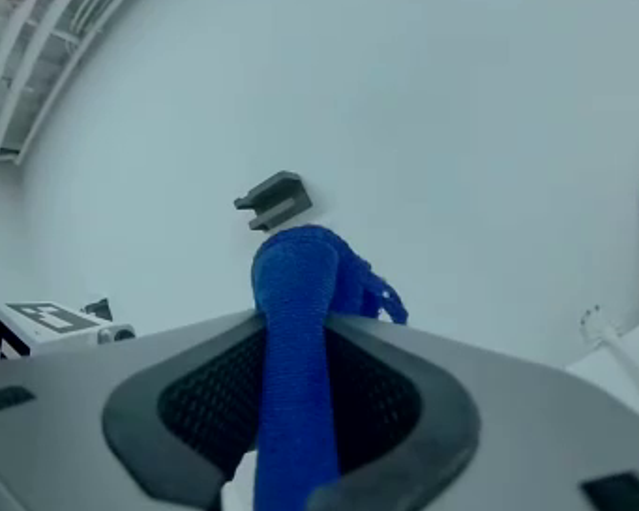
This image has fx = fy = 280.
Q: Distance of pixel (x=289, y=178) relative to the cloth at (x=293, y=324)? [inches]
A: 24.6 inches
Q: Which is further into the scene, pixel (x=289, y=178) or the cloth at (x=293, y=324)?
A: pixel (x=289, y=178)
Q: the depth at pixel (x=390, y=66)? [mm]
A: 604 millimetres
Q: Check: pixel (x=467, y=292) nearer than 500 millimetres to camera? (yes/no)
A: no
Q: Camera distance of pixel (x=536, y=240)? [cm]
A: 56.6 centimetres
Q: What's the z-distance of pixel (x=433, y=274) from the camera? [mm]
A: 663 millimetres
